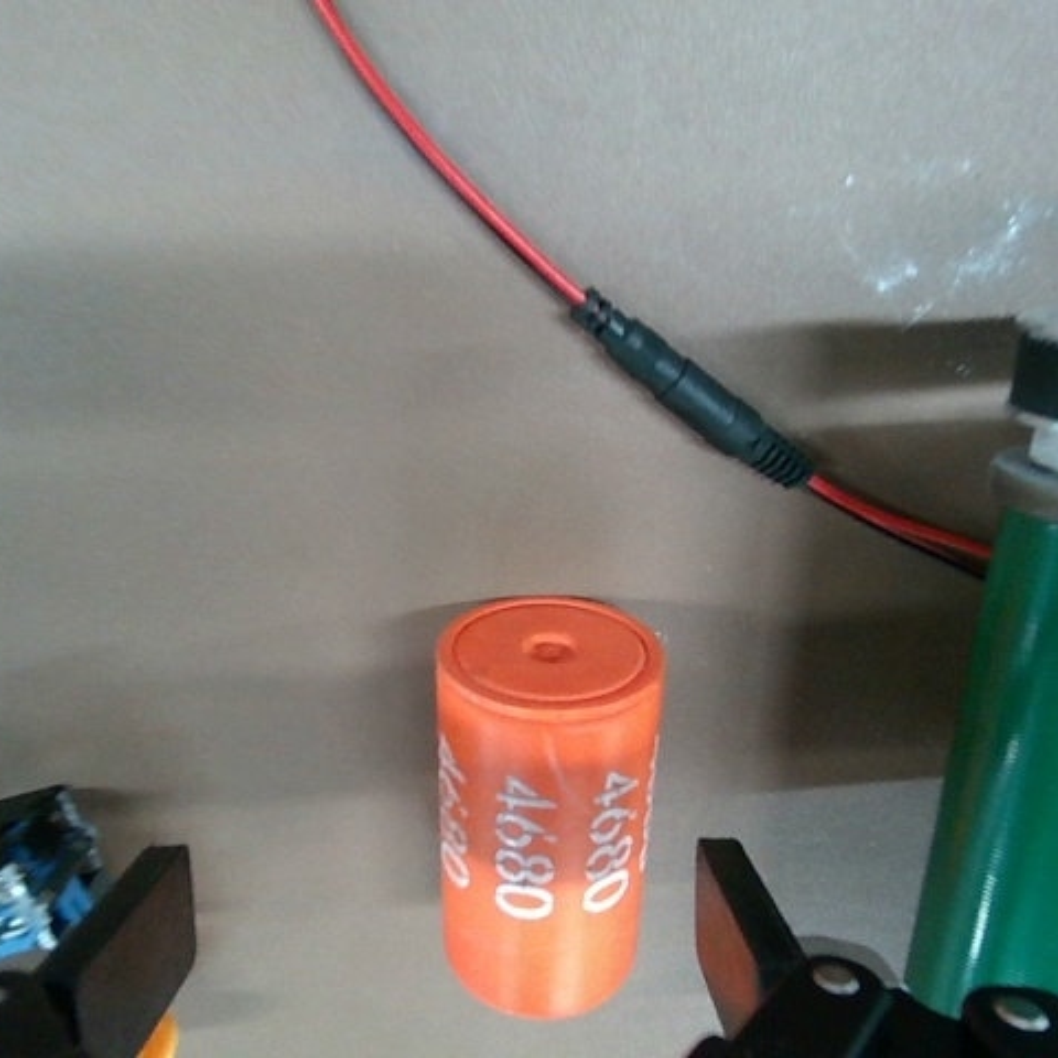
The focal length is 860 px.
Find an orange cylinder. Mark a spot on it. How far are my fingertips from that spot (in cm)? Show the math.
Where the fingertips would meet: pixel (449, 861), depth ≈ 16.4 cm
Orange cylinder: pixel (547, 682), depth ≈ 16.4 cm
Ahead = object depth - fingertip depth = 16.4 - 16.4 = 0.0 cm
Right of the fingertips ≈ 1.9 cm
Down from the fingertips ≈ -3.5 cm
Total distance = sqrt(ahead^2 + right^2 + down^2) = sqrt(0.0^2 + 1.9^2 + (-3.5)^2) = 4.0 cm
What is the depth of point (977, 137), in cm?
16.0
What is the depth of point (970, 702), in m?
0.144
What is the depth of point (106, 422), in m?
0.170
